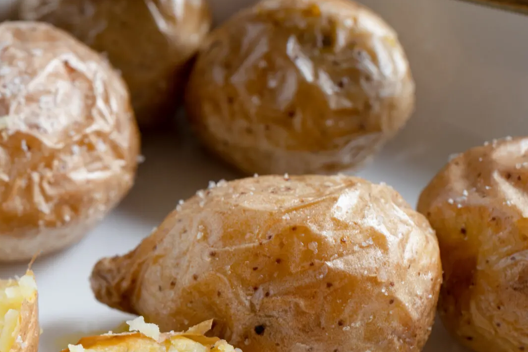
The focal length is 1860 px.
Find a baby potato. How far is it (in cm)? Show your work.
Position in the image: (290, 277)
Edge pixels: (97, 262), (438, 293)
Size in the image = √((438 - 97)² + (293 - 262)²) = 342 px
Real size ≈ 6.0 cm
Depth = focal length × real size / size in the image = 1860 × 6.0 / 342 = 32.6 cm
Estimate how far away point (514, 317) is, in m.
0.34
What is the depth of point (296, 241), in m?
0.33
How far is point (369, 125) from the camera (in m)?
0.38
